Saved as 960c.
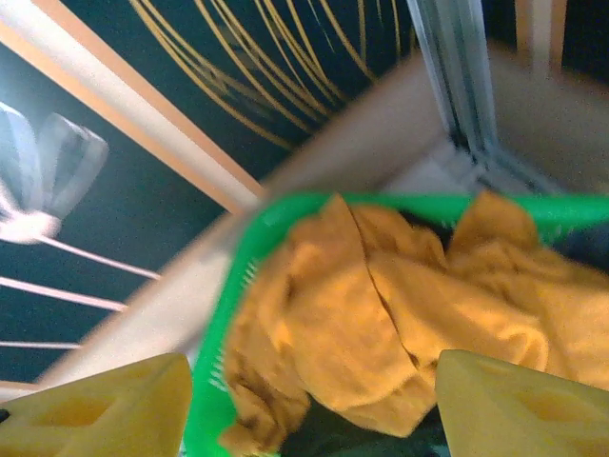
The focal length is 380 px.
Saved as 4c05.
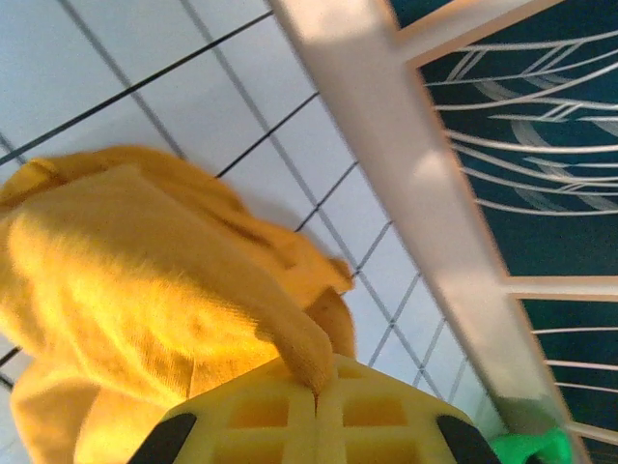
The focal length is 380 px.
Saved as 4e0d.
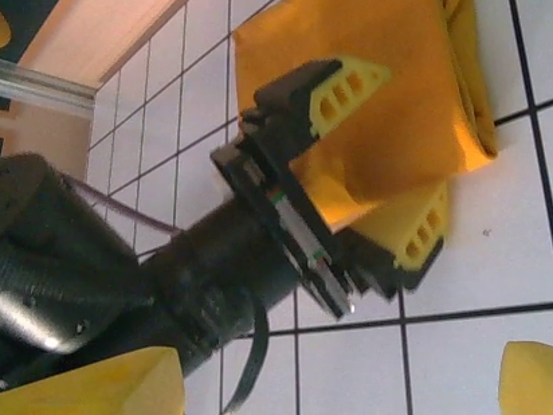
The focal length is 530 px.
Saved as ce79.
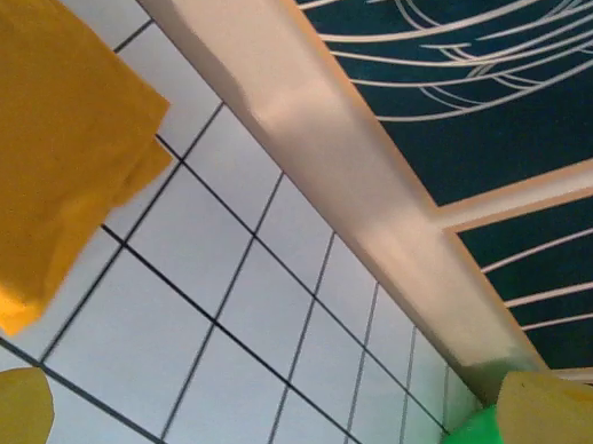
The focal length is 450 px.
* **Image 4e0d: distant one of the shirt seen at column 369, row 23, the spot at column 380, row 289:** shirt seen at column 369, row 23
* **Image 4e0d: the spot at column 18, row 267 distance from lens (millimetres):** 184
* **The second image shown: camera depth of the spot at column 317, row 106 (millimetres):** 457
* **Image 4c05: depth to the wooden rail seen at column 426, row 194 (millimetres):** 496
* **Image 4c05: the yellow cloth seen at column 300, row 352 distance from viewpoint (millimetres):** 81
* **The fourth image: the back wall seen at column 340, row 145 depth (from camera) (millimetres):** 486
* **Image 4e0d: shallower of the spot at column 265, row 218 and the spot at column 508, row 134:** spot at column 265, row 218
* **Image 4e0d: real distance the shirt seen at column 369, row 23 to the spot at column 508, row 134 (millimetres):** 127
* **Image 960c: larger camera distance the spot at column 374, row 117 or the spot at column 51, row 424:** spot at column 374, row 117
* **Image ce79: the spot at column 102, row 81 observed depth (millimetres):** 320
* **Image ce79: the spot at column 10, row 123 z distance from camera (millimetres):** 257
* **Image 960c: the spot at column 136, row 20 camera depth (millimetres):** 247
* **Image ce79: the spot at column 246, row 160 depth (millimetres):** 458
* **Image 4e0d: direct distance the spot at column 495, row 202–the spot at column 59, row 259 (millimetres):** 209
